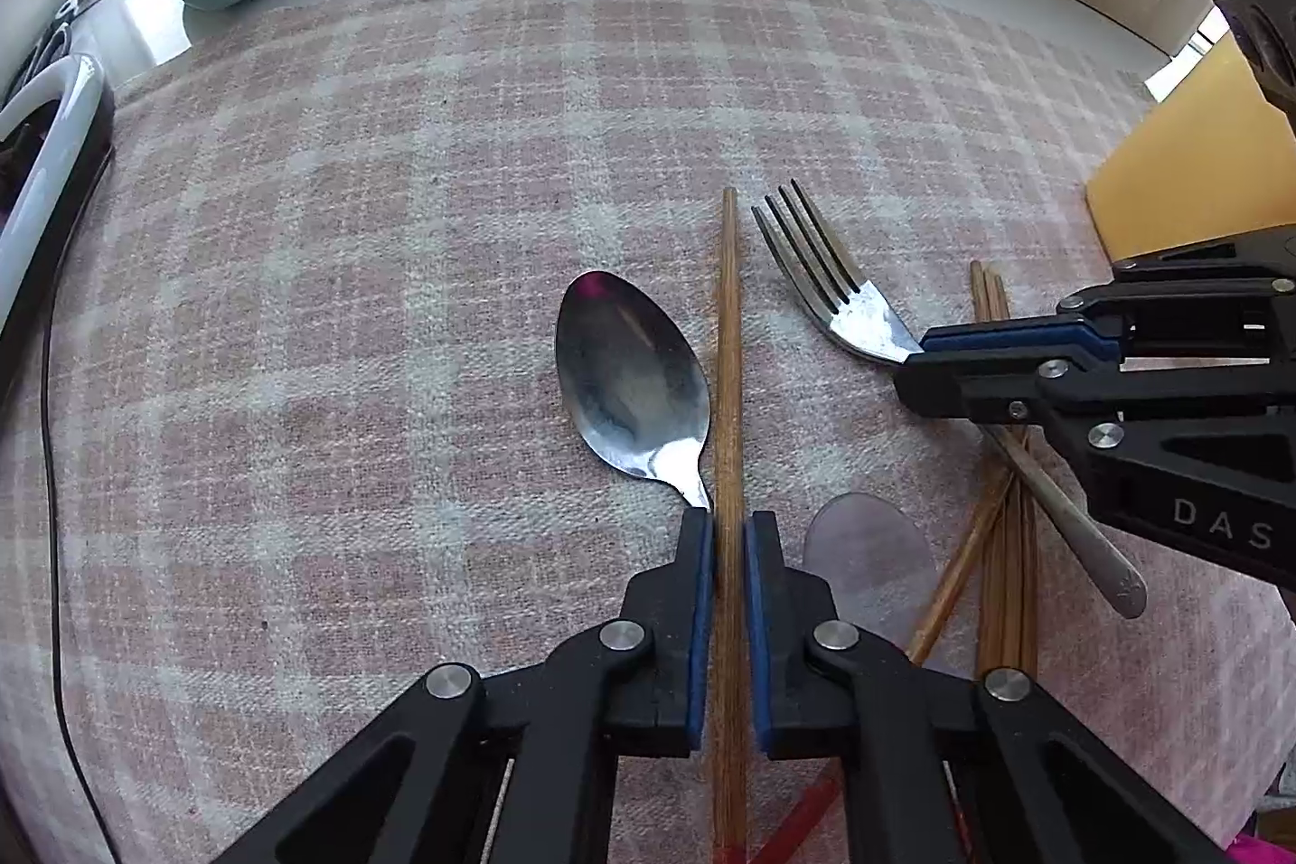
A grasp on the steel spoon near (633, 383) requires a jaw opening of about 3.6cm.
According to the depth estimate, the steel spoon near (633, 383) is 13.2cm from the camera.
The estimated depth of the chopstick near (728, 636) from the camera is 11.2cm.
